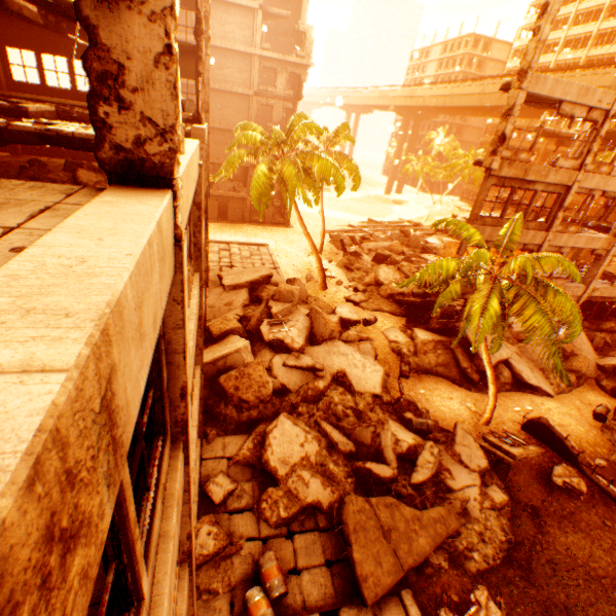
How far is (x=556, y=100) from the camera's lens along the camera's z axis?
45.9ft

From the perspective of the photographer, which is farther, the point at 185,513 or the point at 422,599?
the point at 422,599

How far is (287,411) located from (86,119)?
1329cm

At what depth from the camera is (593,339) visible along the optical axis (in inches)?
798

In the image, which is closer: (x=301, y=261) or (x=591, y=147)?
(x=591, y=147)

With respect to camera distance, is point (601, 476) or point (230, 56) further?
point (230, 56)

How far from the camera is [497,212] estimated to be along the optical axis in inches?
2006

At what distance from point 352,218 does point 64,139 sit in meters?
52.4

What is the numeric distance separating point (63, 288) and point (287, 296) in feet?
50.8

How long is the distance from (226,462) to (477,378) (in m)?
12.7

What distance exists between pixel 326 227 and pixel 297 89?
14700 millimetres

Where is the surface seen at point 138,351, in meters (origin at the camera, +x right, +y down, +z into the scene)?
(-0.79, 0.20, 1.53)

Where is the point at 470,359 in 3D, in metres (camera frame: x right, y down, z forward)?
(8.36, 2.63, 17.21)

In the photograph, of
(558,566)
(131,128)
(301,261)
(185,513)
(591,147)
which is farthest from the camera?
(301,261)

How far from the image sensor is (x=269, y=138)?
20.3 m

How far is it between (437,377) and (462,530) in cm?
791

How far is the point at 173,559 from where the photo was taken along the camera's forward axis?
319cm

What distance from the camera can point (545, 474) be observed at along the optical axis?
13176mm

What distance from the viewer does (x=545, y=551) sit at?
429 inches

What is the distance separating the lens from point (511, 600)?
31.7 ft

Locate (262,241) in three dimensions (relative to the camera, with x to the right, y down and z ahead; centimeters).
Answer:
(-438, -647, 3147)

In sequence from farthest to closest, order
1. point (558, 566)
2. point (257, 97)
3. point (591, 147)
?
point (257, 97) → point (591, 147) → point (558, 566)

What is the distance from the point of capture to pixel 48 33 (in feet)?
47.8
